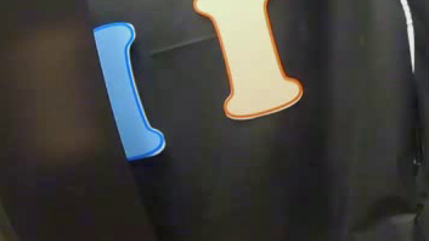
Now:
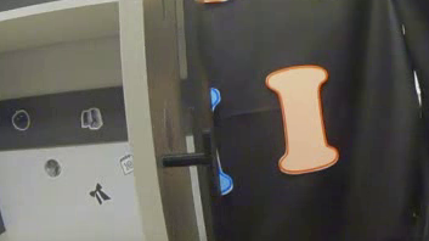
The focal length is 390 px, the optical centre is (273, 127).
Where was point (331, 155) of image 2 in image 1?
[292, 90]
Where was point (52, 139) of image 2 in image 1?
out of view
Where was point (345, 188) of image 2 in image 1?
[323, 132]
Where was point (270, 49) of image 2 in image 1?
out of view
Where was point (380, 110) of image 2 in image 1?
[353, 28]
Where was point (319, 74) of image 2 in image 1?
out of view
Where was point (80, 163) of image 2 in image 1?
out of view
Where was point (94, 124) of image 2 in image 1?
out of view
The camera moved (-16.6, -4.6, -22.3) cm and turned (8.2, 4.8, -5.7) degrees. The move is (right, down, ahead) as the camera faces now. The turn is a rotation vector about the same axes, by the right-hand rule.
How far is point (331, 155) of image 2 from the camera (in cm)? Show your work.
Match in image 1: (292, 90)
Lens distortion: too large to triangulate
Estimated depth ≈ 96.8 cm
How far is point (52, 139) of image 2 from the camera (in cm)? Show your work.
Match in image 1: out of view, so can't triangulate
Estimated depth ≈ 68.6 cm
